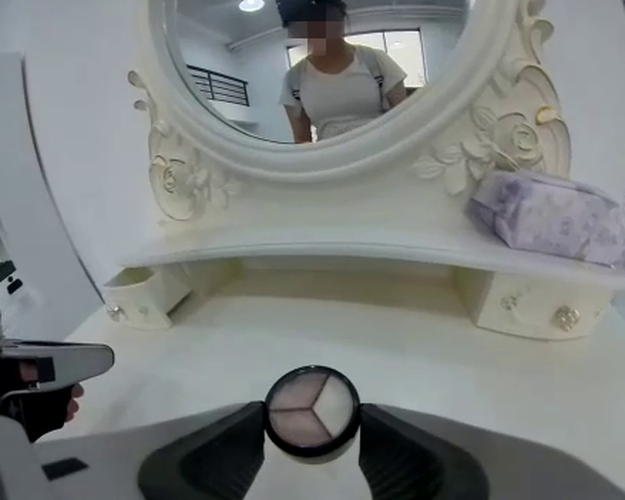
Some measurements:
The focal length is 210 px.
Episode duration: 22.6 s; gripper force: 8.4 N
[request] Taking depth into account, what's the distance between the surface at (x=281, y=163) and the small round compact @ (x=312, y=410)?
[reply] Approximately 27.9 cm
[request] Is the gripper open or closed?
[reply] Closed on an object
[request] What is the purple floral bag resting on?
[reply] The white vanity's raised shelf
[request] If I drew a straight line from the surface at (x=218, y=235) to the surface at (x=214, y=177), how long would it be?
[reply] Approximately 11.0 cm
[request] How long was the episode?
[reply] 22.6 s
[request] Is the surface at (x=281, y=163) less than 40 cm away from where the picture was taken?
[reply] Yes
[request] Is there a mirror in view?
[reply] Yes, there is a mirror with an ornate white frame.
